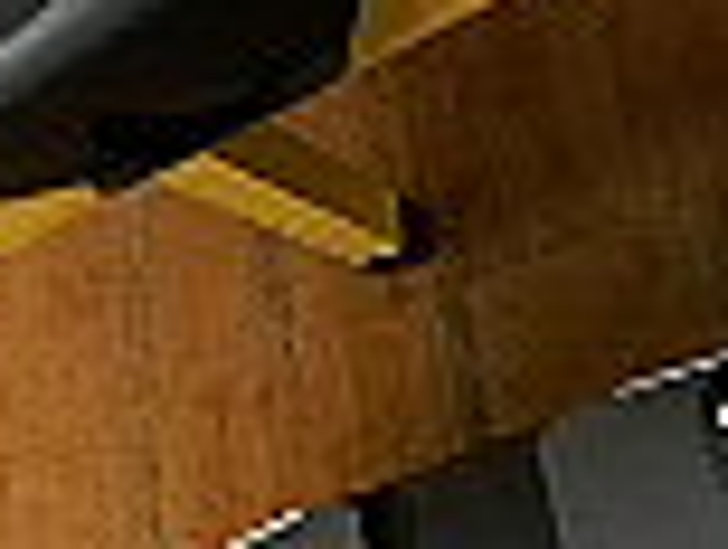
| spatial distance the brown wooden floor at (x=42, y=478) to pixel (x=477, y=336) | 38.2 inches |
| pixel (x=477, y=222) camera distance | 42.9 inches |
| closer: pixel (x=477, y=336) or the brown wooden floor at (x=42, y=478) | Pixel (x=477, y=336) |
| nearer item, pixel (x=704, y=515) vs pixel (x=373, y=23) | Pixel (x=373, y=23) |
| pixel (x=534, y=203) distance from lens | 41.2 inches |
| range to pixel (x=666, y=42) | 38.9 inches |
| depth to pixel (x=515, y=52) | 43.8 inches |
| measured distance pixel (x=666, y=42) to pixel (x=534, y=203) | 9.0 inches |
